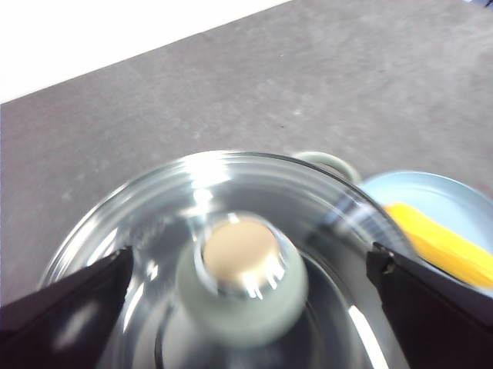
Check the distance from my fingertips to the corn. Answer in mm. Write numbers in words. Three hundred millimetres.
